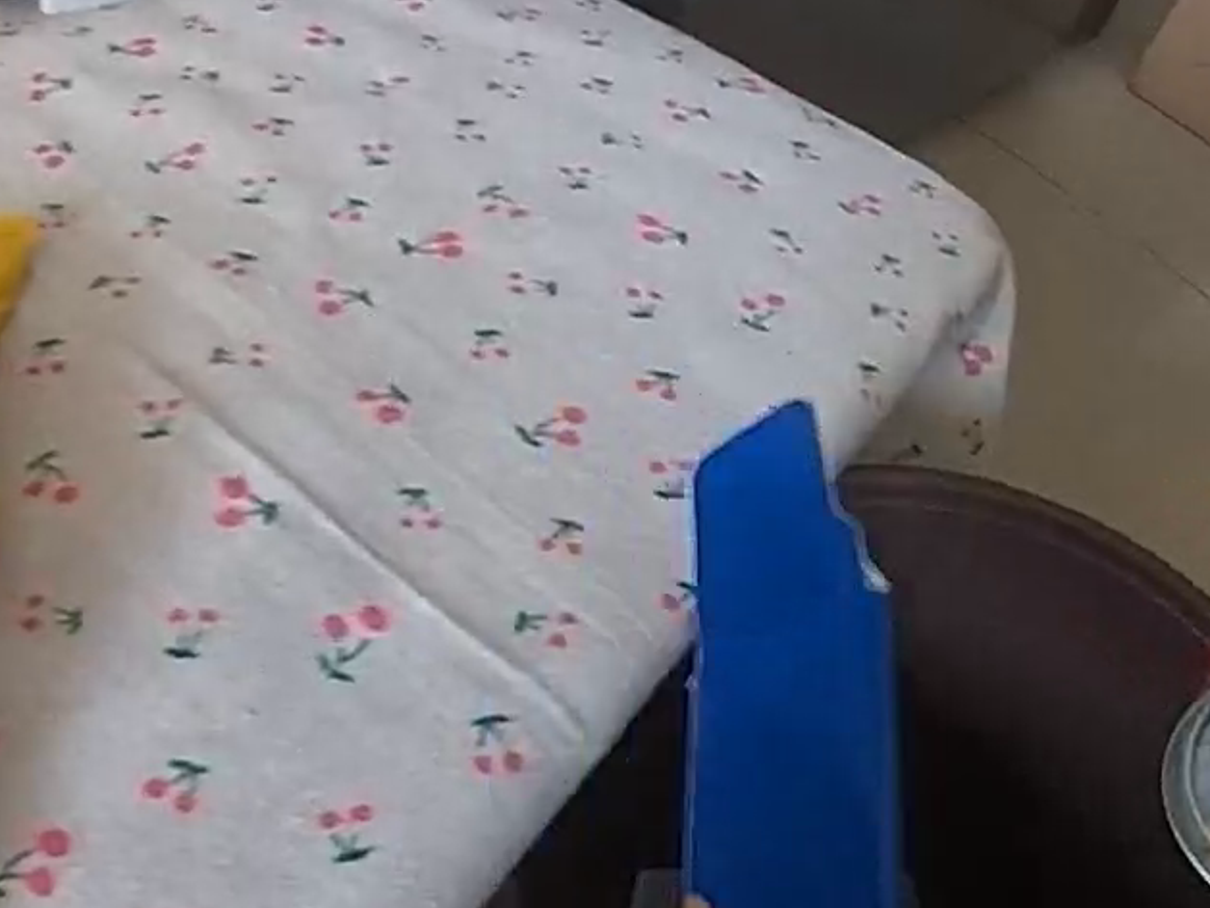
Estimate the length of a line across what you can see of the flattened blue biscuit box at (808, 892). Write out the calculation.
Real size ≈ 2.0 cm
Opposite edges: (684, 892), (910, 892)
Size in the image = 910 - 684 = 226 px
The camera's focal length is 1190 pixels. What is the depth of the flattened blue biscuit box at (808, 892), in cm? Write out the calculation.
Depth = focal length · real size / size in the image = 1190 · 2.0 / 226 = 10.5 cm
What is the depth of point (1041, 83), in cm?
114.5
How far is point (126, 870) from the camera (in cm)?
18.3
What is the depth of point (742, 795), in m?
0.107
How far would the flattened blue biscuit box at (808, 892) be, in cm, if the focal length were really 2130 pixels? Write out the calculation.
Depth = focal length · real size / size in the image = 2130 · 2.0 / 226 = 18.8 cm
